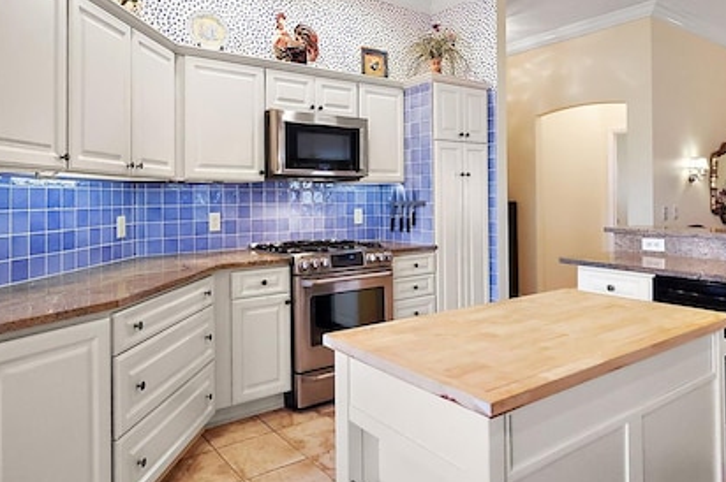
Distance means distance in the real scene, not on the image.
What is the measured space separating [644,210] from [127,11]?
4550 mm

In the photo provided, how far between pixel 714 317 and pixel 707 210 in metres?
4.70

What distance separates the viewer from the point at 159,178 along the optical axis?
2.54 m

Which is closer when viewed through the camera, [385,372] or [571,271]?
[385,372]

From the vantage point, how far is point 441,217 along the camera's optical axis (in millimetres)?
3612

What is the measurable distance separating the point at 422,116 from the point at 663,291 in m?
1.88

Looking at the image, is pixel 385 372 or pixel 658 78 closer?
pixel 385 372

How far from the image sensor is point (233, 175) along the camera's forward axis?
2.94 metres

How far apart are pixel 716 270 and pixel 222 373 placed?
2.59 m

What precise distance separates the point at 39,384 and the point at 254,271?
1.39 m

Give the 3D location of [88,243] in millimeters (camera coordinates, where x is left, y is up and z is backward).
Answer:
(1465, -11, -2397)

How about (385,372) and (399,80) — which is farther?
(399,80)

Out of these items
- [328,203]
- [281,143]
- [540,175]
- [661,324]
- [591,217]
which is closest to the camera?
[661,324]

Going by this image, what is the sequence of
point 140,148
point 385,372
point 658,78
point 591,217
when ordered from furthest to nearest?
point 591,217 > point 658,78 > point 140,148 > point 385,372

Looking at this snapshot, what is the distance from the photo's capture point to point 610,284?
2.75 meters

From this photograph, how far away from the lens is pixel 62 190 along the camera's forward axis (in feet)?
7.21

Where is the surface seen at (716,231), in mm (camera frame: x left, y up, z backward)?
(-2108, 83, -3106)

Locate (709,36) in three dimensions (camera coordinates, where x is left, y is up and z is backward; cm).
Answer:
(-366, 222, -526)

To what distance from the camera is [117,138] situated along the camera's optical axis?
212 centimetres

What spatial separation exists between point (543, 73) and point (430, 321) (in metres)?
4.54

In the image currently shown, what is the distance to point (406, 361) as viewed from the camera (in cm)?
113

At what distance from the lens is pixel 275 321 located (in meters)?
2.85

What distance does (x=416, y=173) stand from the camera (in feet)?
12.0
